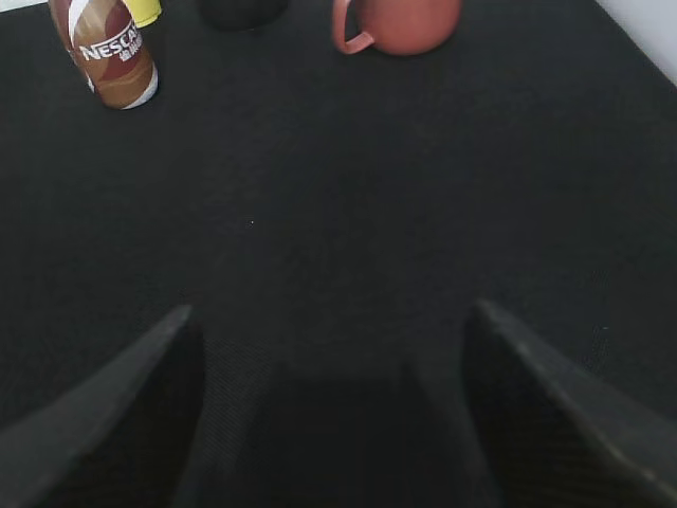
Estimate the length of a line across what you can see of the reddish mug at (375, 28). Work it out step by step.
True size ≈ 7.8 cm
Opposite edges: (332, 28), (454, 28)
Apparent size = 454 − 332 = 122 px
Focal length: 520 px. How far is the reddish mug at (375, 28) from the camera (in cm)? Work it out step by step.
Distance from the camera = focal length × true size / apparent size = 520 × 7.8 / 122 = 33.2 cm
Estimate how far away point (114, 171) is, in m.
0.32
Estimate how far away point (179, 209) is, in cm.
29.0
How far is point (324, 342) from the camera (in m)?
0.23
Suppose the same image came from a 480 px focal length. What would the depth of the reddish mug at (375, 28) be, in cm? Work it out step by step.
Distance from the camera = focal length × true size / apparent size = 480 × 7.8 / 122 = 30.7 cm
